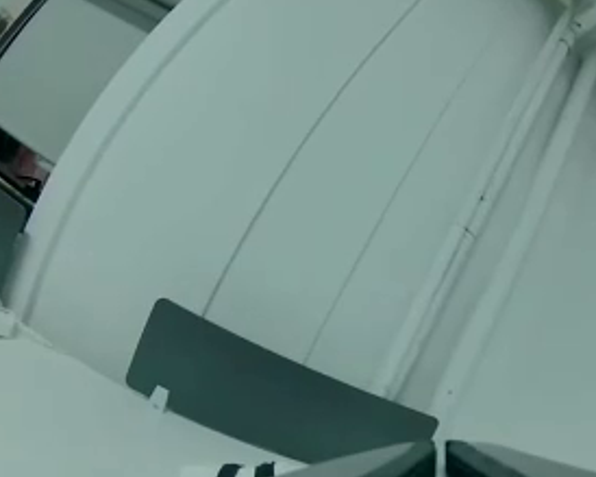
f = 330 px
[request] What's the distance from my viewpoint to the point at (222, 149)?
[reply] Roughly 94.6 centimetres from the viewpoint.
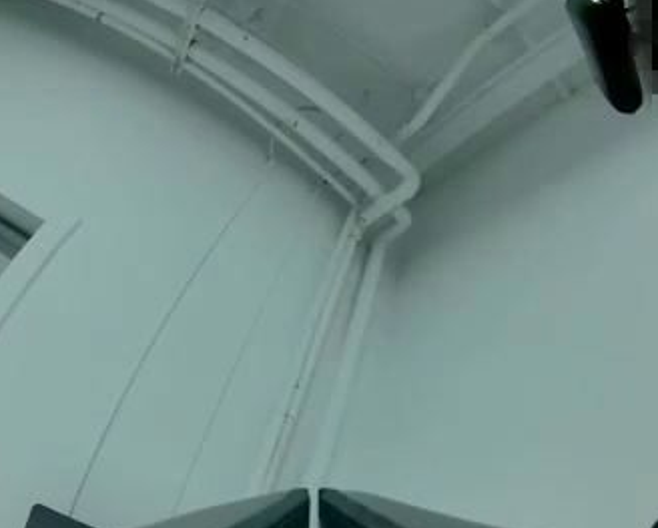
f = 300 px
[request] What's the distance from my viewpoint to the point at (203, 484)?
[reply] Roughly 75.3 centimetres from the viewpoint.
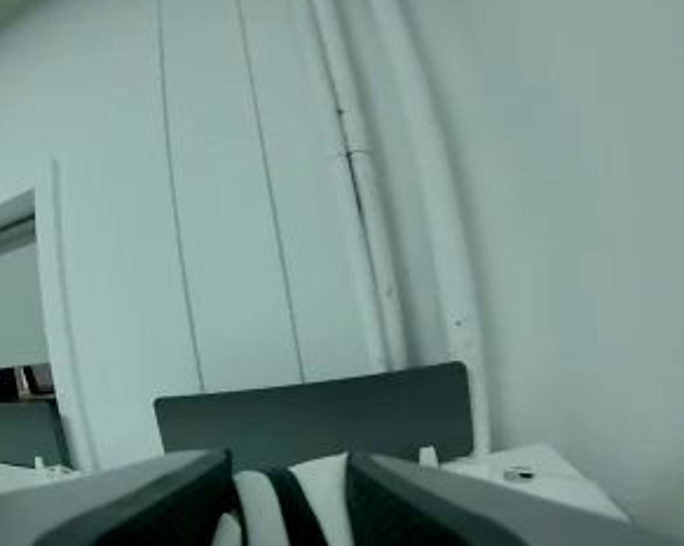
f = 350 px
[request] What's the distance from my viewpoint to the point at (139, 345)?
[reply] Roughly 95.0 centimetres from the viewpoint.
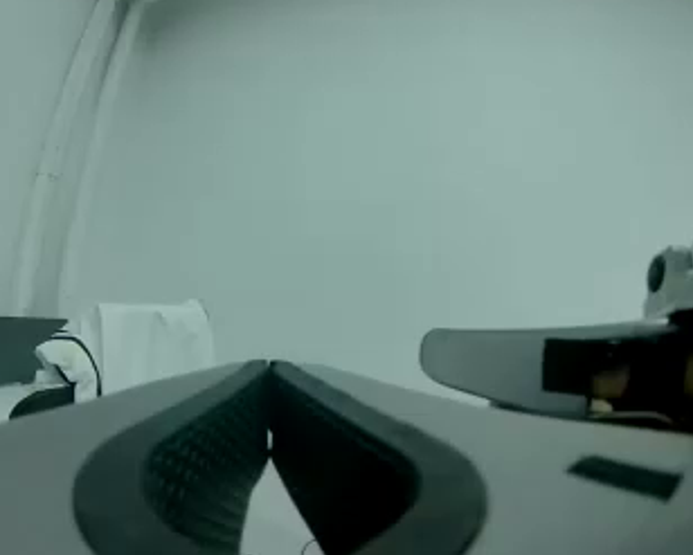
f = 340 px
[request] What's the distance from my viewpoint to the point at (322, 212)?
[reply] Roughly 129.5 centimetres from the viewpoint.
